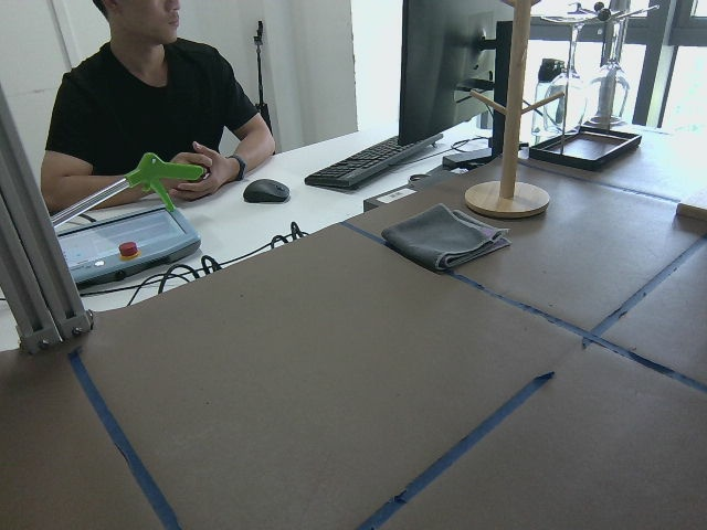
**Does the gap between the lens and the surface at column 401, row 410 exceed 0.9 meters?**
no

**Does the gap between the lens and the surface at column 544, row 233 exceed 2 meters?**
no

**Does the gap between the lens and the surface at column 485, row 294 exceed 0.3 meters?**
yes

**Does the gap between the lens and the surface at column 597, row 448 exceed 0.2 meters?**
yes

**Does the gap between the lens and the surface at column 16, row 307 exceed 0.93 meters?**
no

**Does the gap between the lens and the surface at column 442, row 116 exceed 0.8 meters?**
yes

